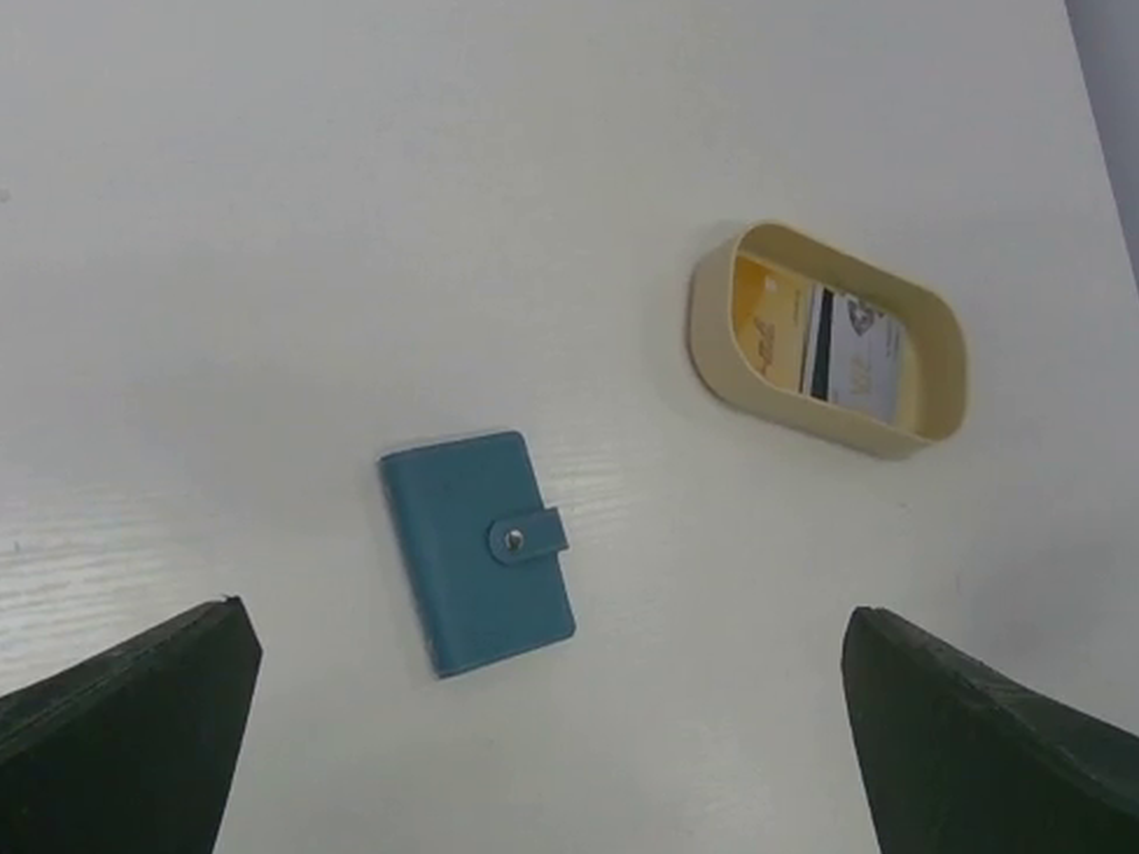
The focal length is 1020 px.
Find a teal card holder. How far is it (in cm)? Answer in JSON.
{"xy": [477, 551], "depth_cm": 47.0}
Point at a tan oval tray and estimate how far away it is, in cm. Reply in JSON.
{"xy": [717, 313], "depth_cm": 54.5}
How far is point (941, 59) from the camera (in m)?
0.741
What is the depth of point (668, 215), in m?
0.583
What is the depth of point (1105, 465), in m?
0.767
